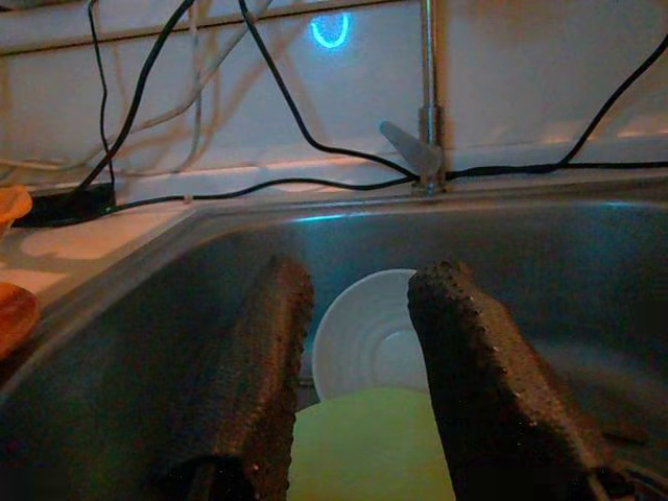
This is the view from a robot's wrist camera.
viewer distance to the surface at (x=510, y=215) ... 41.6 centimetres
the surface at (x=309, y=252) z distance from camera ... 45.2 centimetres
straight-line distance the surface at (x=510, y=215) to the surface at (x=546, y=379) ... 38.7 centimetres
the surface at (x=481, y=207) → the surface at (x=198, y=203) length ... 33.7 centimetres
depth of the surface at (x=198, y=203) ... 52.1 centimetres
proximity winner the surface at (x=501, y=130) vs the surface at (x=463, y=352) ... the surface at (x=463, y=352)
